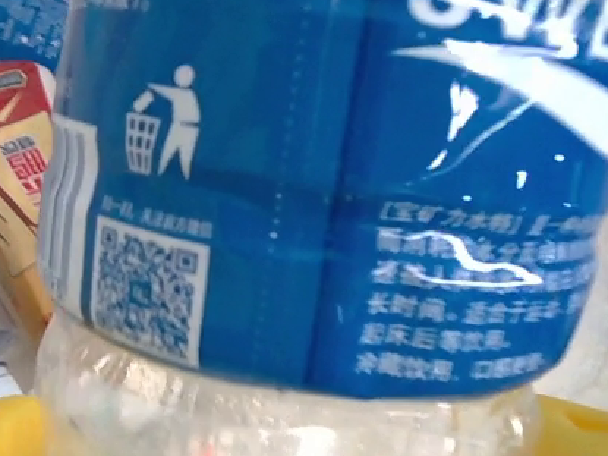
depth diff the spot at [18, 384] - the spot at [191, 182]	19.2 cm.
depth reading for the spot at [18, 91]	26.4 cm.
the spot at [602, 276] depth estimate	54.5 cm.
